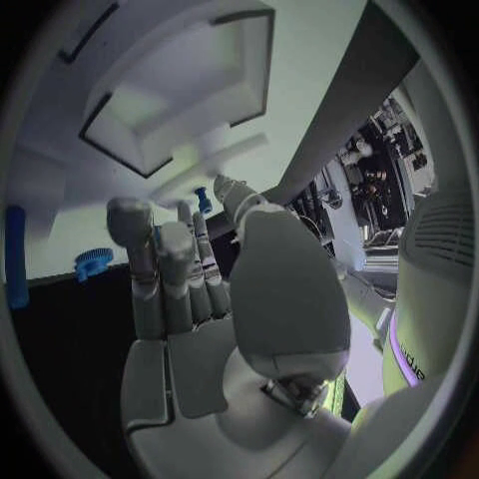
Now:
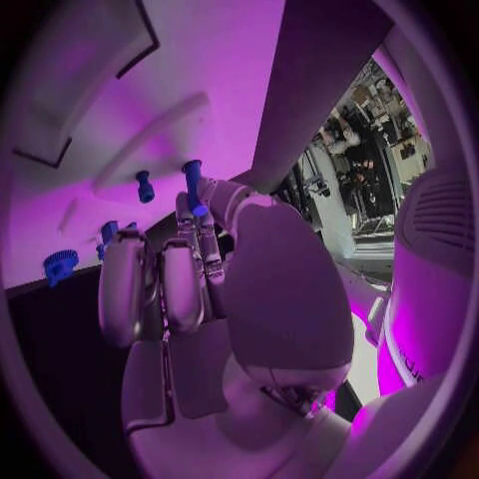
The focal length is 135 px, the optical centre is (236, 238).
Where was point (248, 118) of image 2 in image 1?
[288, 149]
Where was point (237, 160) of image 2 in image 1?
[269, 179]
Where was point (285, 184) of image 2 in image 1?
[301, 195]
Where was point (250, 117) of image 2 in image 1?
[289, 148]
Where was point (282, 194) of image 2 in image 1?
[297, 203]
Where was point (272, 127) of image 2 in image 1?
[302, 154]
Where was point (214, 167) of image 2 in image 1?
[251, 184]
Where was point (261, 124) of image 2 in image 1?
[295, 152]
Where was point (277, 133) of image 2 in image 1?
[305, 158]
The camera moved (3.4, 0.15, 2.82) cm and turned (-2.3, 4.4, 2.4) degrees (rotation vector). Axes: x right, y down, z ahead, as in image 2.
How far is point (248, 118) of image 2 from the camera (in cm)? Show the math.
In image 1: (288, 149)
Lens distortion: too large to triangulate
Estimated depth ≈ 11.0 cm
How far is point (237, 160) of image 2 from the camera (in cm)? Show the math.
In image 1: (269, 179)
Lens distortion: too large to triangulate
Estimated depth ≈ 17.9 cm
